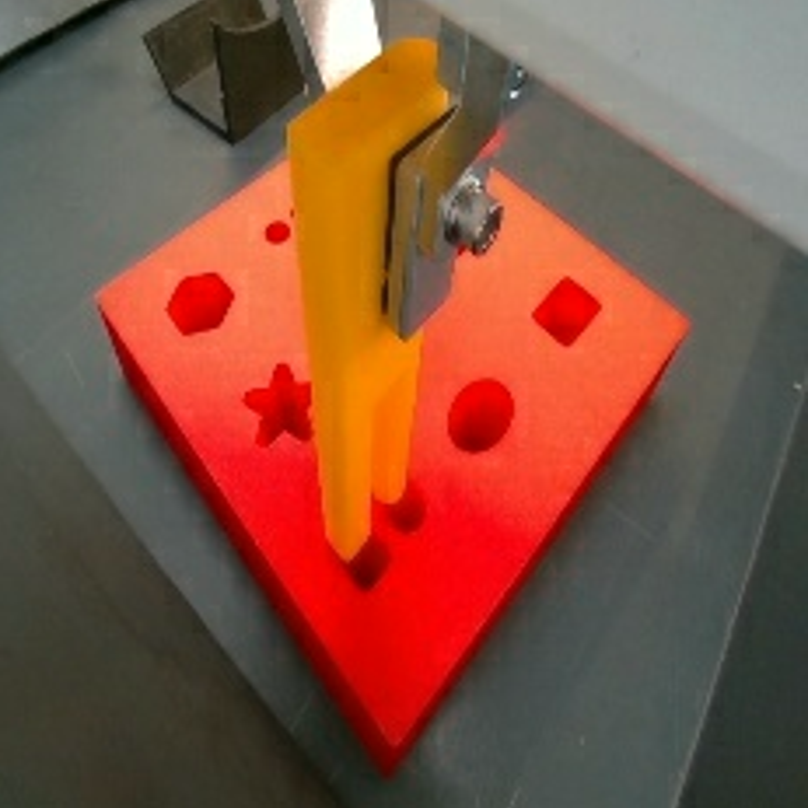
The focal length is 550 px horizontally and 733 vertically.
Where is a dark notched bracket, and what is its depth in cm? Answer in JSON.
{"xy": [222, 61], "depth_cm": 40.1}
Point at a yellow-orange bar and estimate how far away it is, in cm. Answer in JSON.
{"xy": [344, 145], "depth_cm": 10.8}
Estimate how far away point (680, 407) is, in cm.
32.4
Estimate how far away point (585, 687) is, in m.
0.25
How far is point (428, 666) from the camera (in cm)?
20.7
